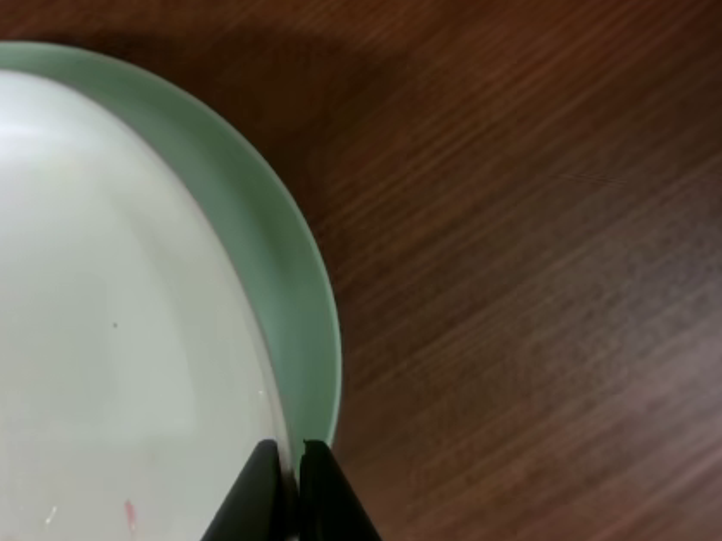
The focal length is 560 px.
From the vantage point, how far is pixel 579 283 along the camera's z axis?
19.2 cm

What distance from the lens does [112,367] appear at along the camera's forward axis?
0.120m

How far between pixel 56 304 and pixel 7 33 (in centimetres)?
10.0

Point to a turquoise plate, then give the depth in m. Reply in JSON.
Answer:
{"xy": [293, 300], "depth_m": 0.175}

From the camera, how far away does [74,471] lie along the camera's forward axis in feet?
0.403

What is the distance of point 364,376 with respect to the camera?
18.6 cm

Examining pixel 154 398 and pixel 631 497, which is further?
pixel 631 497

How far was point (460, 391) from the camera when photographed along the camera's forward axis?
19.1cm

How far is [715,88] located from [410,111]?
9.8 cm

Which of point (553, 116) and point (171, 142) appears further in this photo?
point (553, 116)

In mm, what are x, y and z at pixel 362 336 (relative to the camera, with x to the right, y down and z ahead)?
(0, 22, 185)

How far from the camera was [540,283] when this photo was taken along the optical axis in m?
0.191

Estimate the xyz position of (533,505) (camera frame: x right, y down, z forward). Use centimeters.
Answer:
(5.7, 8.0, 19.8)

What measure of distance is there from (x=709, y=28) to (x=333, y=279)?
14.3cm

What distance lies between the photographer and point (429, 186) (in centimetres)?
18.3

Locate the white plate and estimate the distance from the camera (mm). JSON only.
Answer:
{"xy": [6, 333], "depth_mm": 123}

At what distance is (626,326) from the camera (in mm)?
196

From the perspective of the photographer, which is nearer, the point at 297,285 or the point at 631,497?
the point at 297,285

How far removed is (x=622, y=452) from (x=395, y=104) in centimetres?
13.9
